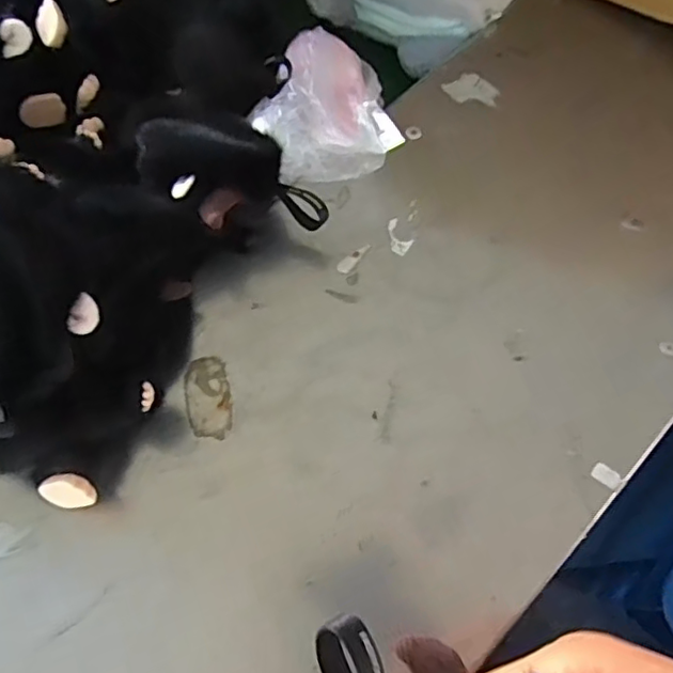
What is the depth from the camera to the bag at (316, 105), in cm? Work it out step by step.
Opposite edges: (296, 35), (370, 173)
Physical size across the line of sight ≈ 9.3 cm
Apparent size = √((370 − 296)² + (173 − 35)²) = 157 px
Focal length ≈ 640 px
Distance = focal length × physical size ÷ apparent size = 640 × 9.3 ÷ 157 = 37.9 cm
